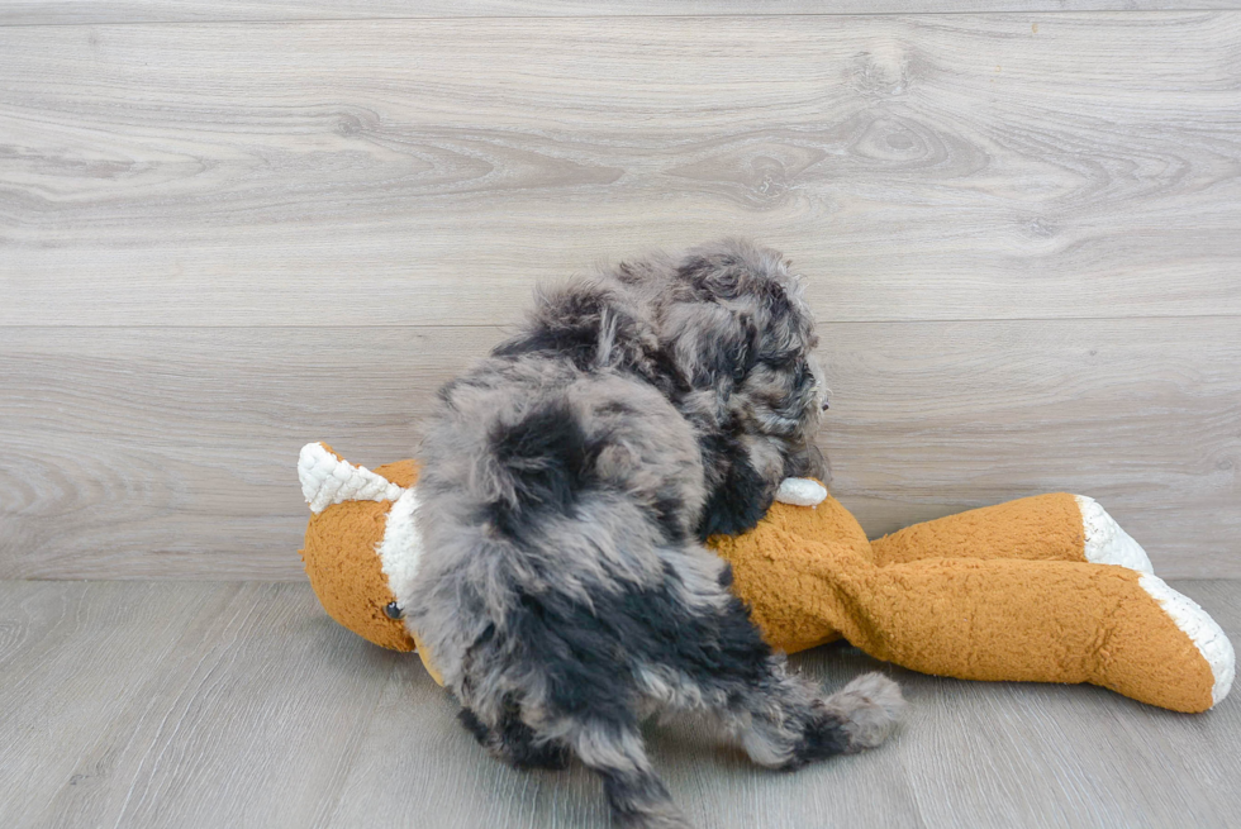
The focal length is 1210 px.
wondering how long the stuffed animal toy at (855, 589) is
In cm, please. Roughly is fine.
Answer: Probably 58 centimeters.
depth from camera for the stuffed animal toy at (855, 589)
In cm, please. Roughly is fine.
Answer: Roughly 76 centimeters from the viewpoint.
